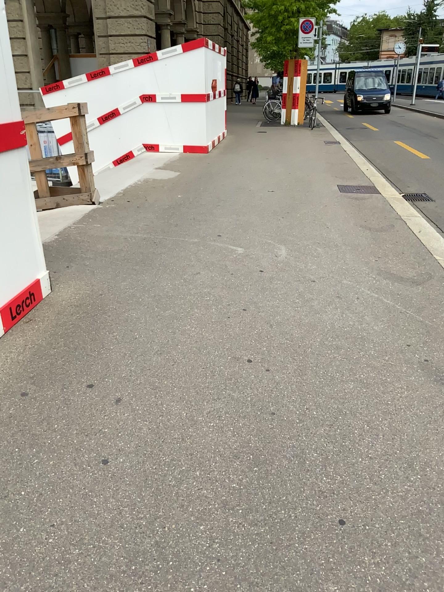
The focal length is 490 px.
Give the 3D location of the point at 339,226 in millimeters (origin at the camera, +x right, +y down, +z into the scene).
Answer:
(1185, -685, 4973)

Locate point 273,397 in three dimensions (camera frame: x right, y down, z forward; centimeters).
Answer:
(24, 49, 232)

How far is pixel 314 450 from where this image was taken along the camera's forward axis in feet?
6.52

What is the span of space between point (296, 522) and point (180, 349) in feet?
4.10

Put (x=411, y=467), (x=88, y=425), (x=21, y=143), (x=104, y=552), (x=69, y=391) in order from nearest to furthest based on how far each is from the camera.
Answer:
(x=104, y=552) → (x=411, y=467) → (x=88, y=425) → (x=69, y=391) → (x=21, y=143)

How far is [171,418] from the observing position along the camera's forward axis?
216 cm

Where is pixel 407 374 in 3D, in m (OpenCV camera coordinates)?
(0.95, 0.41, 2.52)

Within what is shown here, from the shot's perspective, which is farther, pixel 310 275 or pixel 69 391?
pixel 310 275

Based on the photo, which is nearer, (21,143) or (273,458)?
(273,458)

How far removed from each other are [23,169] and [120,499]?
6.98 feet

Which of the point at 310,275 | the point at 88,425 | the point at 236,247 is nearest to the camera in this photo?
the point at 88,425

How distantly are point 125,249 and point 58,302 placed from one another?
1.17 m

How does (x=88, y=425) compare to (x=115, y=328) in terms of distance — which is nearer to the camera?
(x=88, y=425)

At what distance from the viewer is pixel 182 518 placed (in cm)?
167

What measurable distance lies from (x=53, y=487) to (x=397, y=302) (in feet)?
8.10

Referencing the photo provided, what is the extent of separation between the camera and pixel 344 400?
2307 mm

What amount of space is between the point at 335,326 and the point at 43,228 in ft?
10.3

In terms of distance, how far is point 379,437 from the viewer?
6.80 ft

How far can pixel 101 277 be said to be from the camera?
12.0 feet

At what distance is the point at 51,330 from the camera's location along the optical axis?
287cm

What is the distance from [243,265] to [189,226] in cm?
119

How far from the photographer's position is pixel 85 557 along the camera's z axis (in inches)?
60.1

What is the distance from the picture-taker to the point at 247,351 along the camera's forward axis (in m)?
2.70
